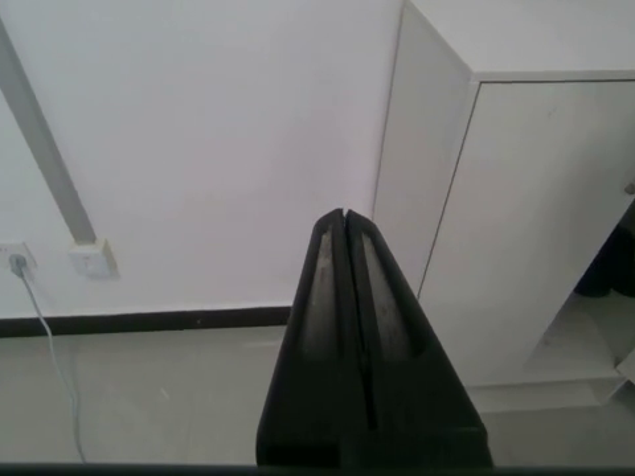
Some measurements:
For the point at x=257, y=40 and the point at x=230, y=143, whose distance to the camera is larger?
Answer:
the point at x=230, y=143
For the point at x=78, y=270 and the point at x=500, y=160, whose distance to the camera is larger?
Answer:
the point at x=78, y=270
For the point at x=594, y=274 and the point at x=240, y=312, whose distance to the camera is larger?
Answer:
the point at x=240, y=312
